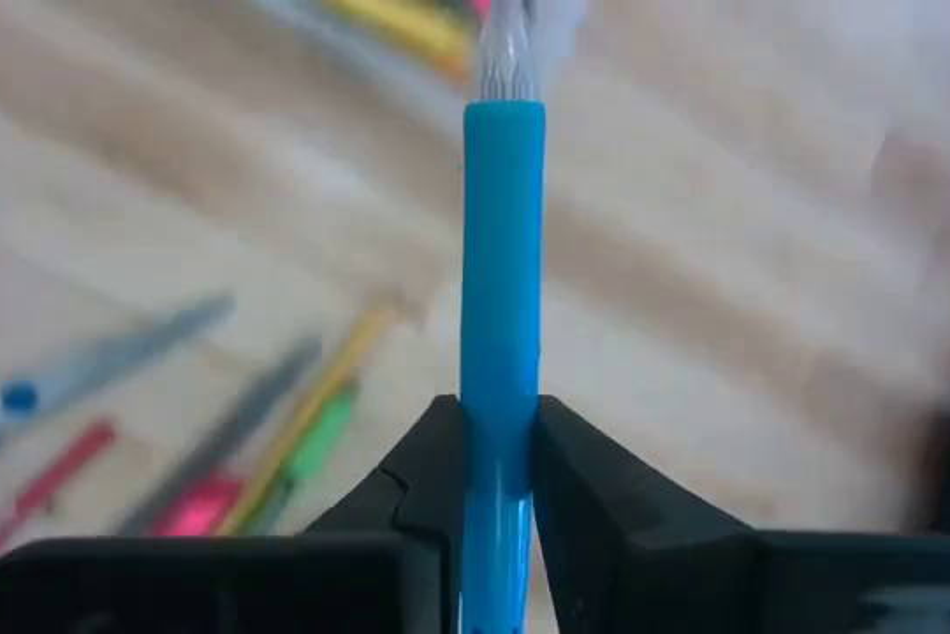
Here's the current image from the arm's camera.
(1) aligned with the yellow pencil at column 377, row 317 within 0.7 inches? (yes/no)
Solution: No
(2) In 3D, how far are the fingertips from the green pen at column 306, row 458 in inches? Number only.
Solution: 5.3
(3) Compute the distance along the gripper's forward axis from the finger tips to the yellow pencil at column 377, row 317. (Unit: inches) Number only.
Solution: 5.1
(4) Tell me how far the end effector's fingertips are from the blue marker at column 502, row 122. (Unit: inches) Number only.
Solution: 2.1
